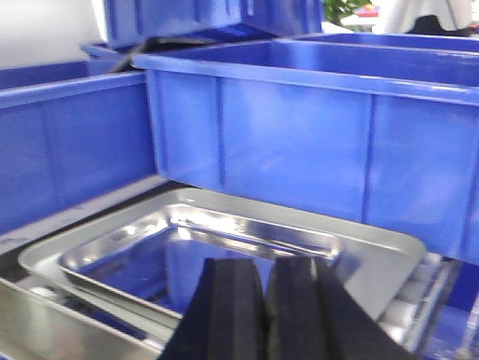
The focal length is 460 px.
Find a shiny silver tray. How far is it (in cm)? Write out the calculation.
Location: (137, 257)
Opposite edges: (20, 257), (425, 251)
Apparent size = sqrt((425 - 20)^2 + (257 - 251)^2) = 405 px
Real size ≈ 39.5 cm
Distance = focal length * real size / apparent size = 460 * 39.5 / 405 = 44.9 cm
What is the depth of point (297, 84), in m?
0.479
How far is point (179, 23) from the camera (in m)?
0.821
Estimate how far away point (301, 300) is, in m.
0.095
